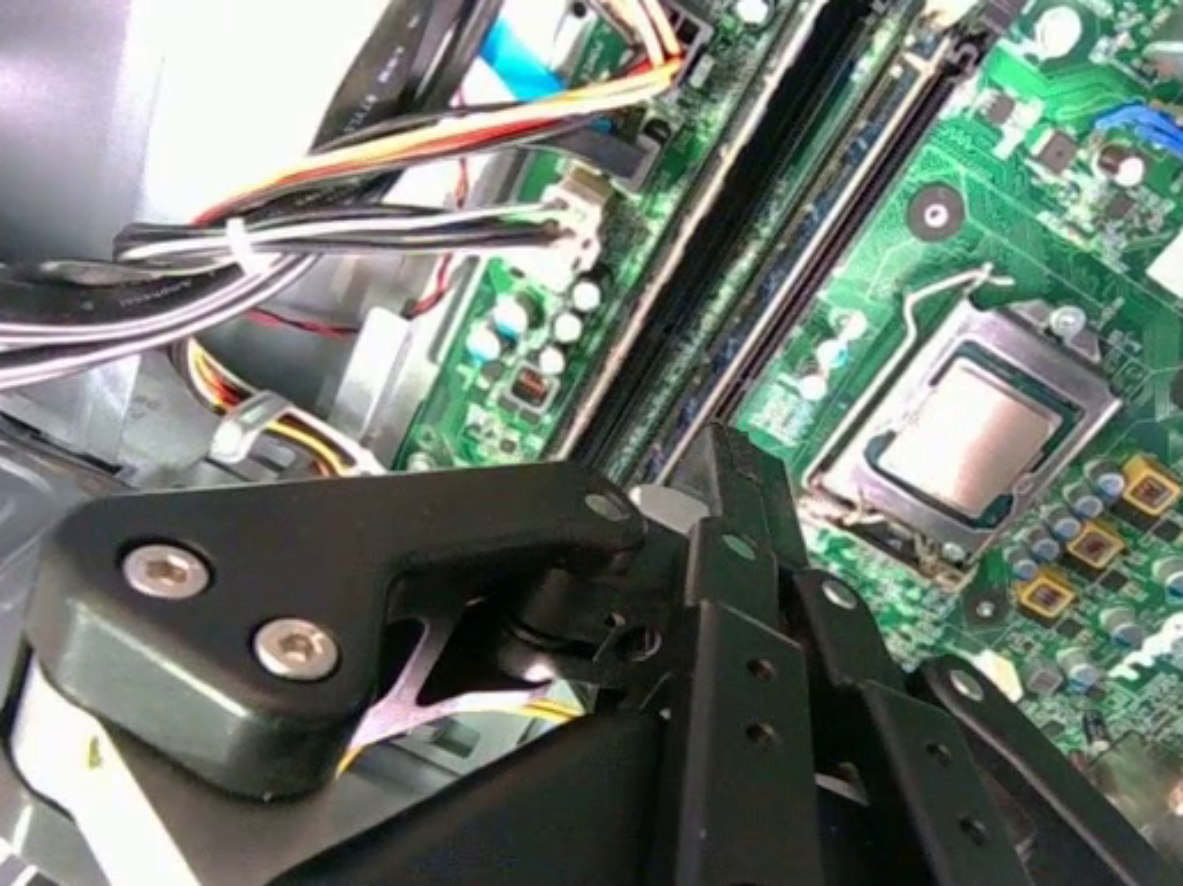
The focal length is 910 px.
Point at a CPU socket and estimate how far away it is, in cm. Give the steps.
Pixel: (977, 414)
Edge pixels: (867, 540), (1047, 336)
Apparent size = √((1047 - 867)² + (540 - 336)²) = 272 px
Physical size ≈ 6.6 cm
Distance from the camera = focal length × physical size / apparent size = 910 × 6.6 / 272 = 22.1 cm
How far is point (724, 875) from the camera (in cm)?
6.7
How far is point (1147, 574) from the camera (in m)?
0.236
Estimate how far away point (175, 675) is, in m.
0.068
